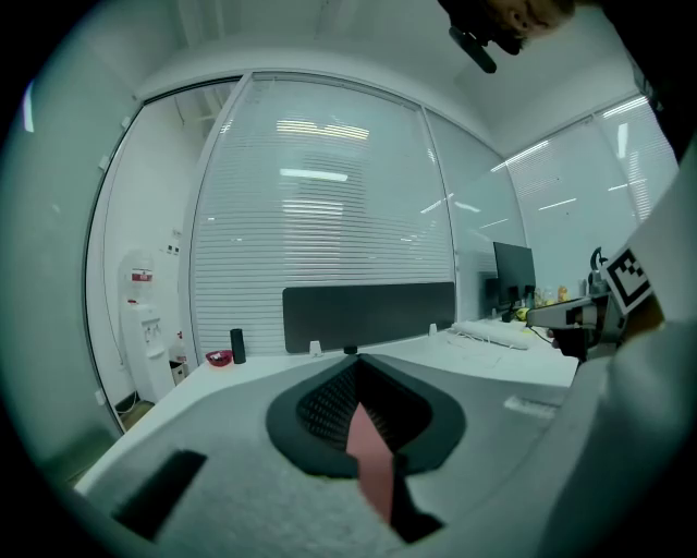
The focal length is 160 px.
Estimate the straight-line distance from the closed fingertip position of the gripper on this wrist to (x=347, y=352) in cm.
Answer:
51.9

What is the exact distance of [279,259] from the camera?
1.878ft

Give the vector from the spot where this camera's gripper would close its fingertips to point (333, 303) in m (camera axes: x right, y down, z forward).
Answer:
(-0.077, 0.049, 0.475)

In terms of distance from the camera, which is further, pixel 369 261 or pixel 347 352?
pixel 369 261

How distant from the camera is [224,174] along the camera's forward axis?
0.513 metres

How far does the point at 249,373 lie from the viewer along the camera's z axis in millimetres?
403

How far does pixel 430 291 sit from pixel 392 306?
0.697 feet

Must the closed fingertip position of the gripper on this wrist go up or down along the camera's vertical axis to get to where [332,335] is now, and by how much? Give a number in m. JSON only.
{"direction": "down", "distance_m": 0.166}

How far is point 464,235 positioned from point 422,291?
1.647 feet

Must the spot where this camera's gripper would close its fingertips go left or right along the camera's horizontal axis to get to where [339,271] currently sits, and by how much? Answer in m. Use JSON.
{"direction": "left", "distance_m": 0.061}

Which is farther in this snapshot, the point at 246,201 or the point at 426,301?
the point at 426,301

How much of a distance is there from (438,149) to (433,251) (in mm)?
732

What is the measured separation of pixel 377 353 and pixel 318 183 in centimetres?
70.9

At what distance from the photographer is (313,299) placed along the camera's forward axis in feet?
1.850

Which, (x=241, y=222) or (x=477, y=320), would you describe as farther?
(x=477, y=320)

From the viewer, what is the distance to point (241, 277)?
529 mm

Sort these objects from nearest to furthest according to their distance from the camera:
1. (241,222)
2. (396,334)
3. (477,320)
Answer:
(241,222) < (396,334) < (477,320)

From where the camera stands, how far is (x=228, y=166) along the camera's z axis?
51.6cm

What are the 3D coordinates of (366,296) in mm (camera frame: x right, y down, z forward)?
(51, 83, 622)

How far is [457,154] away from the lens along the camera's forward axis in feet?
3.052

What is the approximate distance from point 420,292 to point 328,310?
410 millimetres

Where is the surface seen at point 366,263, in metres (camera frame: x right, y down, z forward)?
(0.055, -0.049, 0.669)

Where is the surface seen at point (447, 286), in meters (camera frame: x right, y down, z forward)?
(0.463, 0.054, 0.747)

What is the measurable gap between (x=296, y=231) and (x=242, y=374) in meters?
0.516

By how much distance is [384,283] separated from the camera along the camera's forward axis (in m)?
0.689

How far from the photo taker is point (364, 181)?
0.688 metres

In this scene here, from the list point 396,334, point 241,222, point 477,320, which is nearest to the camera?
point 241,222
